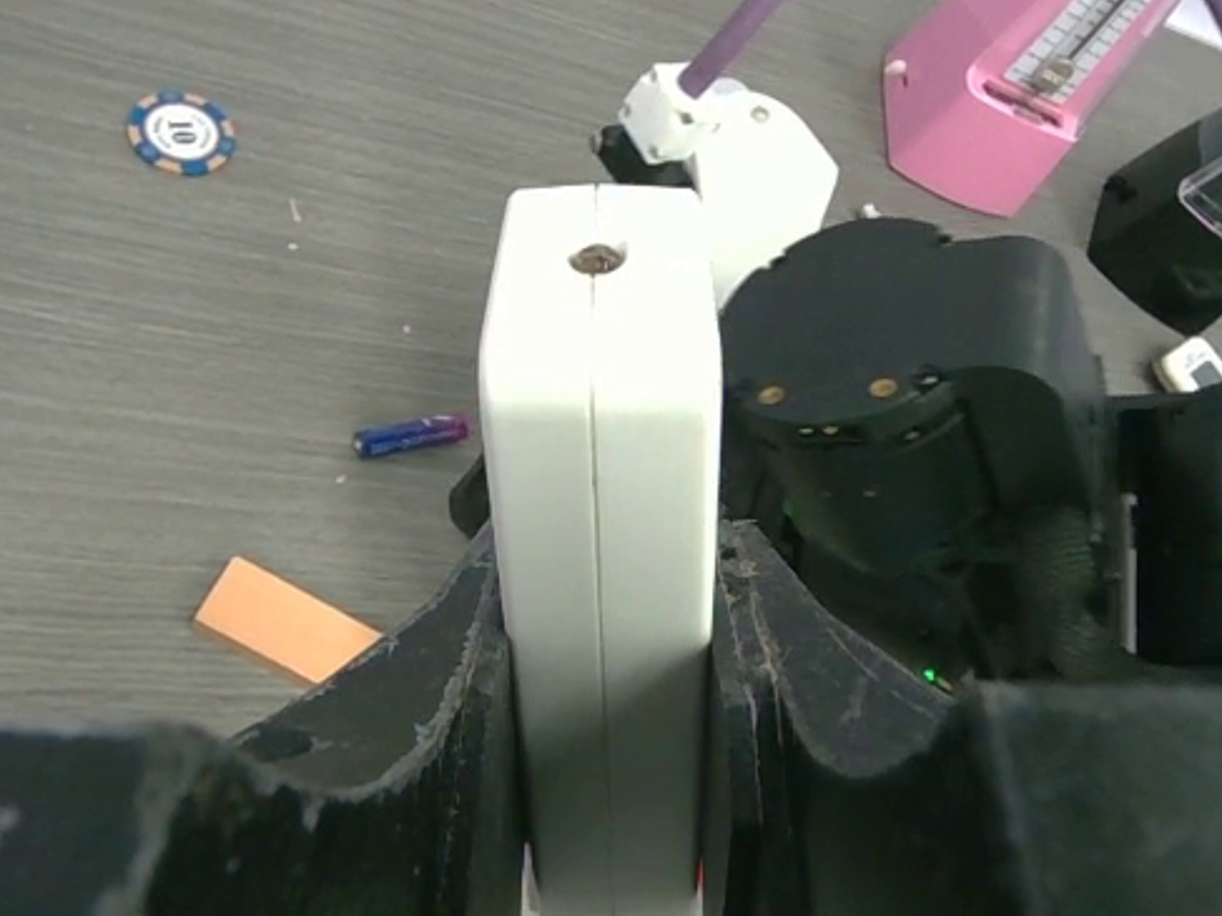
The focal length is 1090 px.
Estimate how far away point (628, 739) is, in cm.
10.7
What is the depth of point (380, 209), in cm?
46.4
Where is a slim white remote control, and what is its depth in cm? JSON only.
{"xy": [593, 377], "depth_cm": 8.5}
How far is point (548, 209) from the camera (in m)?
0.102
